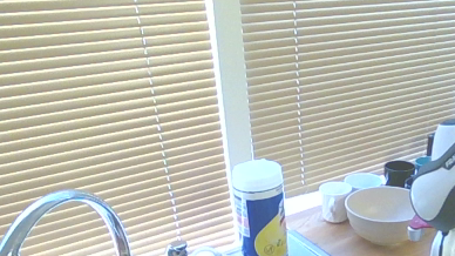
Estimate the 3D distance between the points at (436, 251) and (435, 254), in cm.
0.4
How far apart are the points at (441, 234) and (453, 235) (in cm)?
3.8
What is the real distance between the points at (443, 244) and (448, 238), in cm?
1.8
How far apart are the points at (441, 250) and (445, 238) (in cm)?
2.3
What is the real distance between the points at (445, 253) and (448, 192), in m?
0.164
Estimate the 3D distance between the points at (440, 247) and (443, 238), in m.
0.019
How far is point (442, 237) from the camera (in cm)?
72.0
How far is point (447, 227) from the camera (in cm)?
63.1
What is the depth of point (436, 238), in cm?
74.3
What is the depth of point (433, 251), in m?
0.735
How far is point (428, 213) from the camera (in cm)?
63.4
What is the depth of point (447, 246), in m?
0.727
